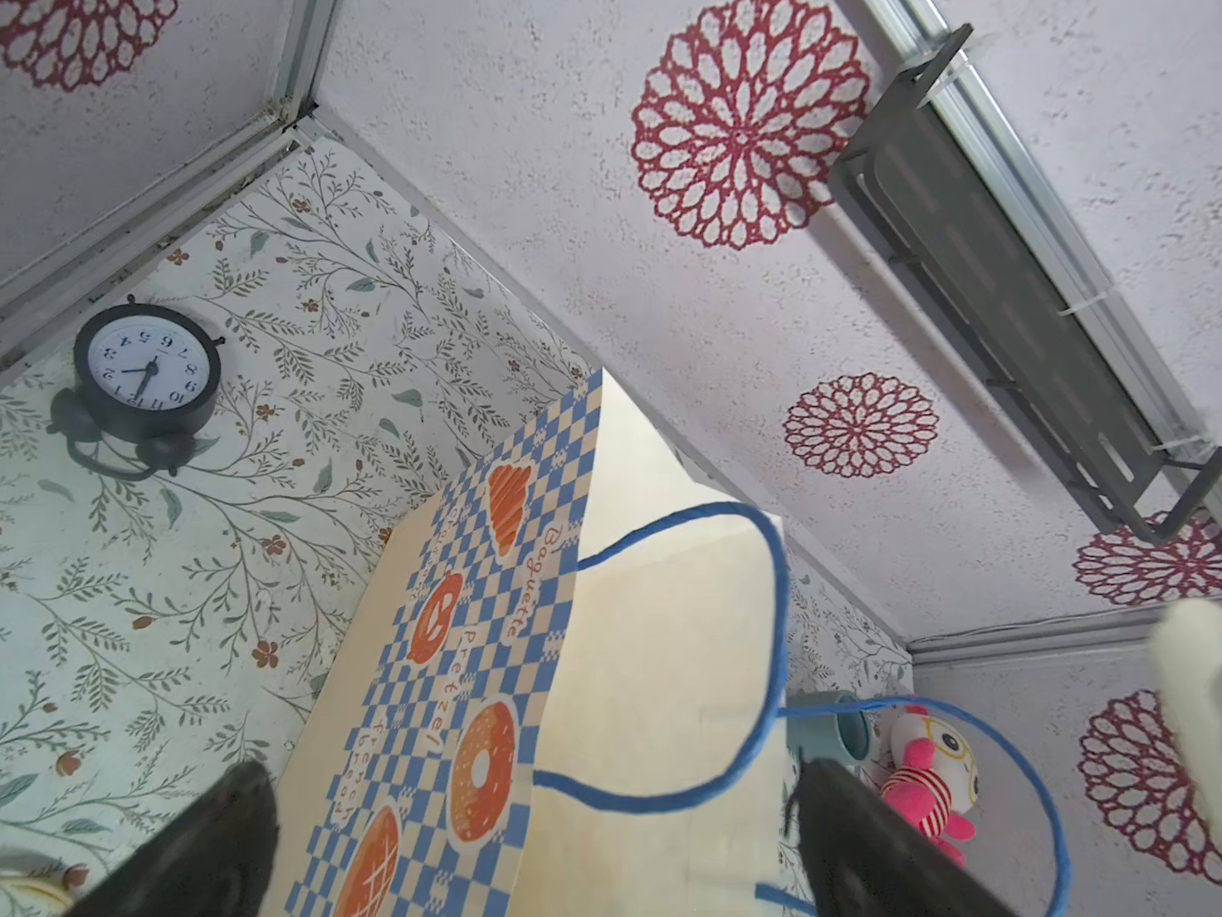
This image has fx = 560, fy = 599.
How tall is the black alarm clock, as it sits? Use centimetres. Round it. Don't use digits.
Four centimetres

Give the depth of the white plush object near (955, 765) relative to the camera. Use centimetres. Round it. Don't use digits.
Seventy-two centimetres

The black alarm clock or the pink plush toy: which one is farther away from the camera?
The pink plush toy

